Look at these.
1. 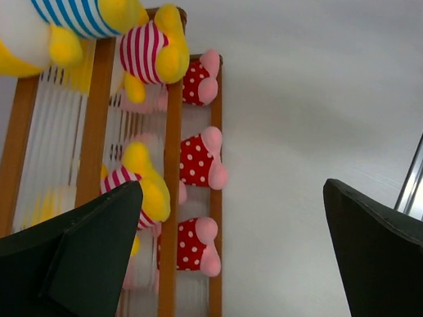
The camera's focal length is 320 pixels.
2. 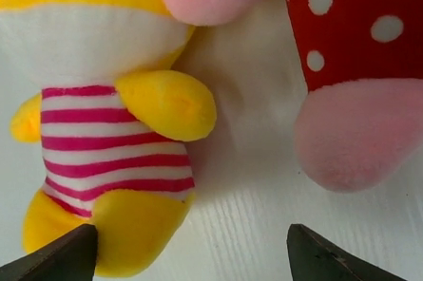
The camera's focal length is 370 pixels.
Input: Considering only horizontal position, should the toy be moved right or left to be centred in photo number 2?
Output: right
